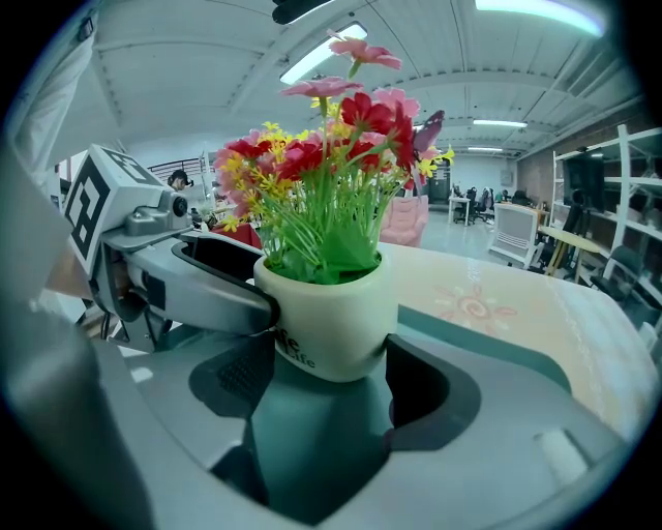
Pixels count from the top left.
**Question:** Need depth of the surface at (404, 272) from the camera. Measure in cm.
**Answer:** Approximately 23.7 cm.

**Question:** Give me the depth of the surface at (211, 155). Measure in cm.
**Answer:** Approximately 164.7 cm.

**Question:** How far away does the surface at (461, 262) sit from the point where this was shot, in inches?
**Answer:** Approximately 9.6 in.

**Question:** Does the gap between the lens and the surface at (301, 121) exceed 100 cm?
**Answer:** Yep.

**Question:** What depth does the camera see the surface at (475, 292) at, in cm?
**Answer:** Approximately 16.3 cm.

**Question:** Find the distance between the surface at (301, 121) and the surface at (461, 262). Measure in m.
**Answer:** Approximately 4.236 m.

